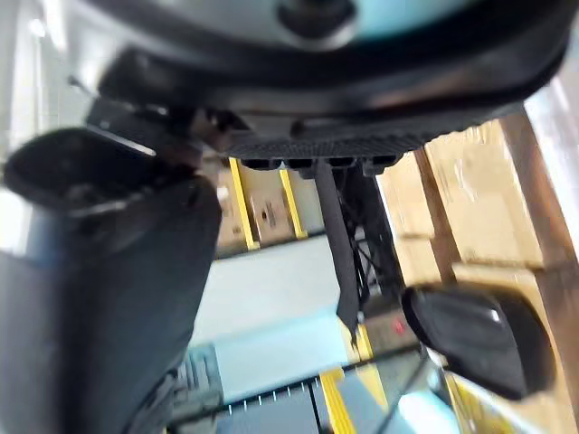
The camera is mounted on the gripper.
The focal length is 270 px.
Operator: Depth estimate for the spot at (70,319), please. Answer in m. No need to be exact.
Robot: Around 0.05 m
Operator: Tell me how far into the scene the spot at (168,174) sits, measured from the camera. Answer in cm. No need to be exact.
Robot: Around 6 cm
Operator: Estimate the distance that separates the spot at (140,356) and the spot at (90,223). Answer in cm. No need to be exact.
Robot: Around 4 cm
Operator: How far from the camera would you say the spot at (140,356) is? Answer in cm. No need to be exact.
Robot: Around 7 cm
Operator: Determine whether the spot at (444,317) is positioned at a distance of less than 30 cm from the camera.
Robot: No
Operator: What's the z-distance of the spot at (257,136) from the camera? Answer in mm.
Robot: Around 65 mm
